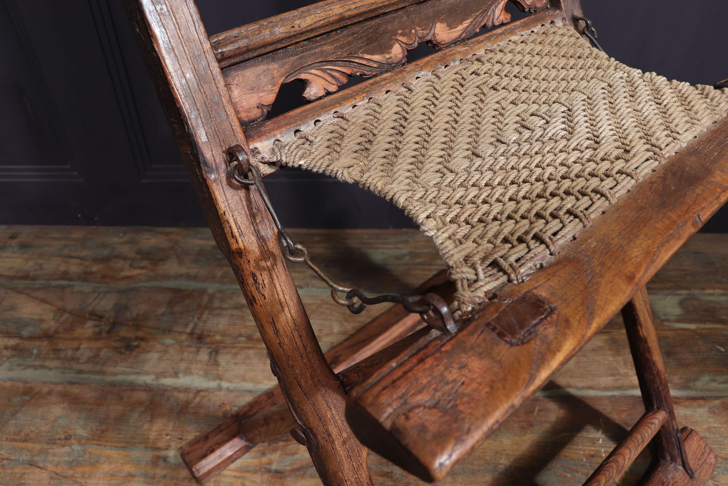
Input: Width across the hinged leg seen at (652, 376), please. Measure in inches.
Output: Approx. 1.3 inches
Input: How much is the width of the chair leg seen at (273, 403) in inches?
Output: Approx. 1.9 inches
Input: What depth would a depth sensor at the camera report for the hinged leg seen at (652, 376) in inches?
Output: Approx. 37.1 inches
